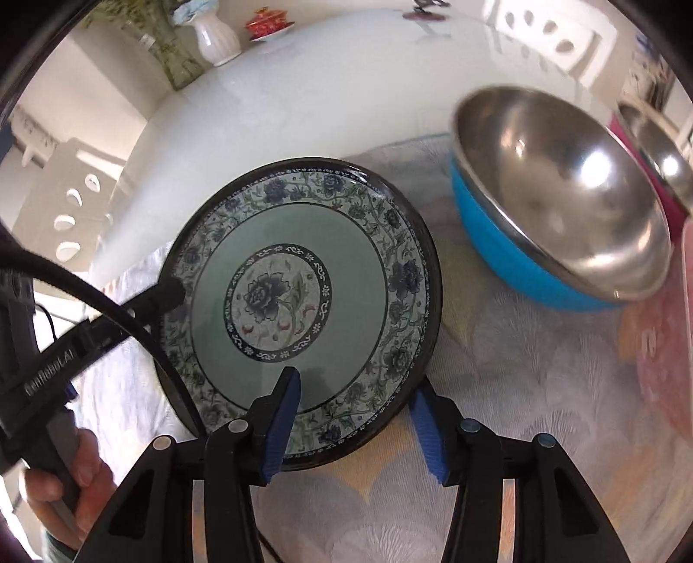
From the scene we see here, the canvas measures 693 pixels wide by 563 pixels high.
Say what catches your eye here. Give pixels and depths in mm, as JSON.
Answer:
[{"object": "plate", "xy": [299, 299], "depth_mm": 135}, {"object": "blue bowl", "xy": [511, 264], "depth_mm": 85}]

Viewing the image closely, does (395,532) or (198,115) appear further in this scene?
(198,115)

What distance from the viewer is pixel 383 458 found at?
11.0 cm

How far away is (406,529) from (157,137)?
22.95 inches

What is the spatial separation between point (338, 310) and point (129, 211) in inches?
12.93

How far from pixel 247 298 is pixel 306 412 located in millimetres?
70

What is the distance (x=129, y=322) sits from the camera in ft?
0.301

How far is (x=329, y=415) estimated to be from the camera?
11.5 cm

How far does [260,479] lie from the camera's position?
0.063 m

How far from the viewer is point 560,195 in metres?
0.121

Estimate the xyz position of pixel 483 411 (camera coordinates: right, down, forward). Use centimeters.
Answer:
(6.3, 4.8, 10.6)

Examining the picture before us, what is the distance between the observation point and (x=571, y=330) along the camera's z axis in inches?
4.09

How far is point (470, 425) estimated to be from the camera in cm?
7.3

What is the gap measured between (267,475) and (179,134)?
428 mm

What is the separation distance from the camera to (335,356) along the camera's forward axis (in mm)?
124

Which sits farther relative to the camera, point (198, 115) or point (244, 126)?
point (198, 115)

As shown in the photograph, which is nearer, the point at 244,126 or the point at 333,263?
the point at 333,263

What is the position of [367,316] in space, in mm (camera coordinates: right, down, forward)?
(9, 4, 124)
